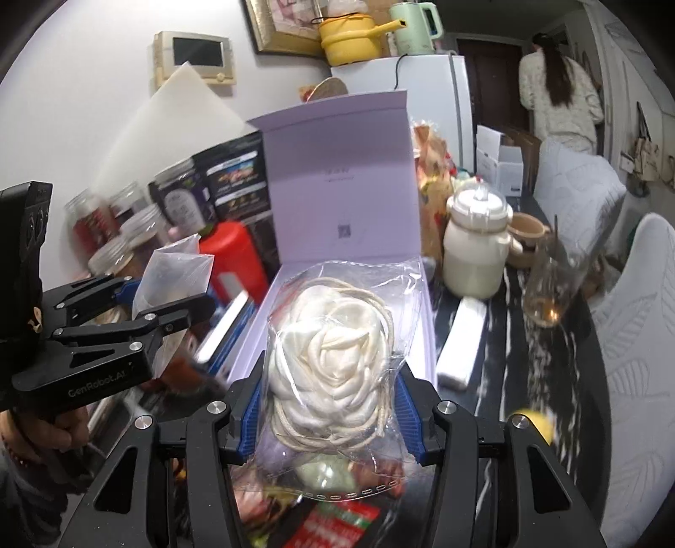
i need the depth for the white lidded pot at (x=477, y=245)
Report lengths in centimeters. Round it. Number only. 29
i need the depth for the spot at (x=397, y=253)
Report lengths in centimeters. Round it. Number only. 37
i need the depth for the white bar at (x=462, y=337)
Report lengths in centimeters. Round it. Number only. 29
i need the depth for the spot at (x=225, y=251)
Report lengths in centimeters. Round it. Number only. 32
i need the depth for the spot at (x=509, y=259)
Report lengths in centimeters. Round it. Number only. 38
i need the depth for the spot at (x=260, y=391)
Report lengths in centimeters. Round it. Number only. 9
